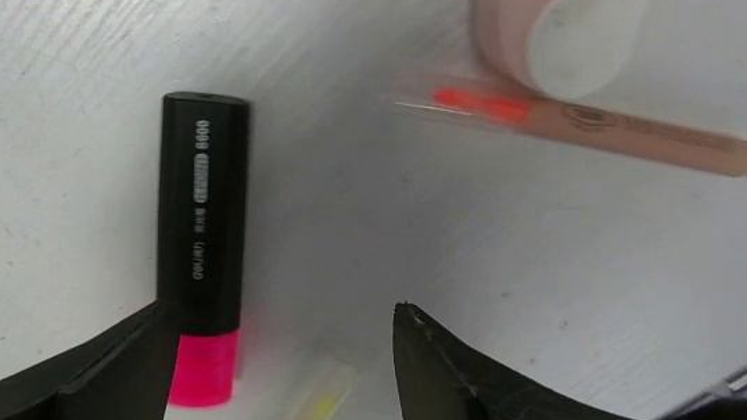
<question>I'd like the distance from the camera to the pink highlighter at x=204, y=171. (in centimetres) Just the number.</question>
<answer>15.2</answer>
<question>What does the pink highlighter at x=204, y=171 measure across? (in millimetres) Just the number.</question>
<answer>26</answer>
